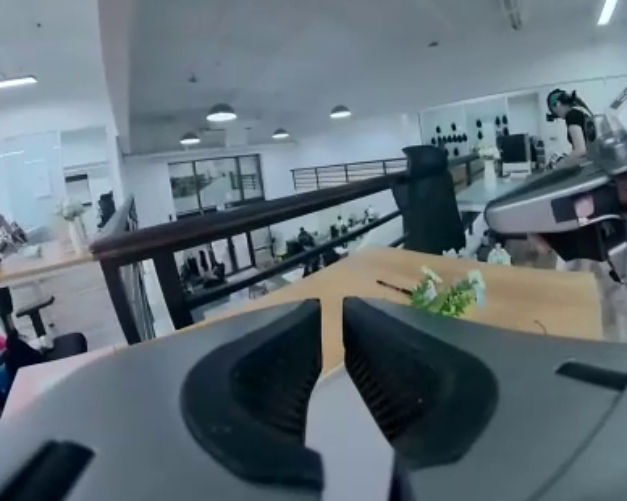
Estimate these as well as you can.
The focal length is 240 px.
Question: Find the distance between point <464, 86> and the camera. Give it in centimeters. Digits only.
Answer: 402.8

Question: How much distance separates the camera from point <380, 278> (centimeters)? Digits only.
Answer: 76.3

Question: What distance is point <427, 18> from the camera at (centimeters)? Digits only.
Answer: 278.6

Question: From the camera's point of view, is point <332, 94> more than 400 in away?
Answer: no

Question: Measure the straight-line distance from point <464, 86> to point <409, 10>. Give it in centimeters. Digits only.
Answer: 234.5

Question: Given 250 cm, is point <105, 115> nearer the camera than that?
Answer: no

